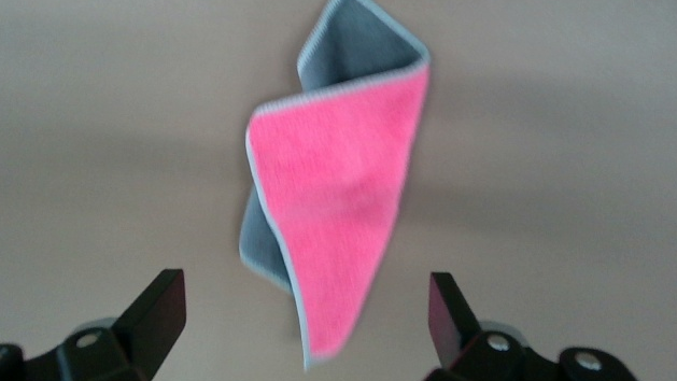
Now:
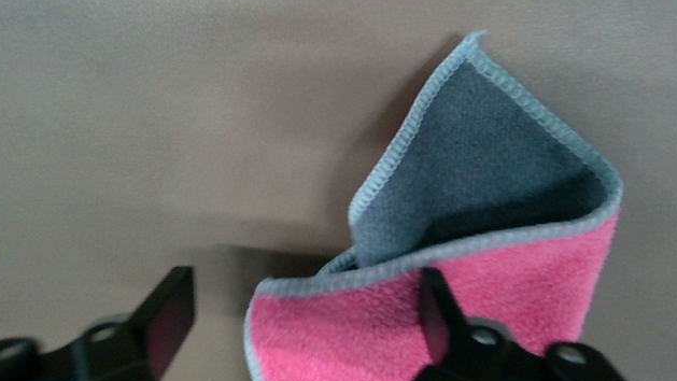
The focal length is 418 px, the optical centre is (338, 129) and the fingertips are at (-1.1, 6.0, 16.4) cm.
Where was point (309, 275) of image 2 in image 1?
[279, 99]
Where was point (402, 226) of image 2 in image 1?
[323, 76]
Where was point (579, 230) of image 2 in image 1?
[404, 76]
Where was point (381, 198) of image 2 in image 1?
[312, 60]
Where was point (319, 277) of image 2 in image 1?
[283, 100]
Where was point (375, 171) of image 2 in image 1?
[308, 44]
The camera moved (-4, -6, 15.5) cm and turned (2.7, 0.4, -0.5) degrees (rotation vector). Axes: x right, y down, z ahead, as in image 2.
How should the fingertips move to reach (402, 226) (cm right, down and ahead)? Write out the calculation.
In image 1: (323, 76)
Lens distortion: small
With the camera's turn undone = (323, 76) rotated by (-2.7, -0.4, 0.5) degrees = (321, 96)
Disparity in y = 96 - 226 = -130 px
Pixels from centre = 96 - 129 = -33 px
Depth = (focal length × move down - pixels from centre × move ahead) / disparity = (418 × (-6) - (-33) × 15.5) / (-130) = (-2508 - (-511.5)) / (-130) = -1996.5 / (-130) = 15.4 cm
Right of the camera = (x - centre x) × depth / focal length = (402 - 338) × 15.4 / 418 = 2.4 cm
Down from the camera = (y - centre y) × depth / focal length = (226 - 129) × 15.4 / 418 = 3.6 cm
Offset = (right, down, depth) - fingertips = (2.4, 3.6, 15.4) - (-1.1, 6.0, 16.4) = (3.5, -2.4, -1.0) cm
Between the fingers? no
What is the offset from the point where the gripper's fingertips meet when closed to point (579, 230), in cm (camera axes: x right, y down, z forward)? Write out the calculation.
In image 1: (404, 76)
Lens distortion: small
With the camera's turn undone = (404, 76) rotated by (-2.7, -0.4, 0.5) degrees = (401, 97)
Disparity in x = 401 - 579 = -178 px
Pixels from centre = 401 - 338 = 63 px
Depth = (focal length × move right - pixels from centre × move ahead) / disparity = (418 × (-4) - 63 × 15.5) / (-178) = (-1672 - 976.5) / (-178) = -2648.5 / (-178) = 14.9 cm
Right of the camera = (x - centre x) × depth / focal length = (579 - 338) × 14.9 / 418 = 8.6 cm
Down from the camera = (y - centre y) × depth / focal length = (230 - 129) × 14.9 / 418 = 3.6 cm
Offset = (right, down, depth) - fingertips = (8.6, 3.6, 14.9) - (-1.1, 6.0, 16.4) = (9.7, -2.4, -1.5) cm
Between the fingers? no
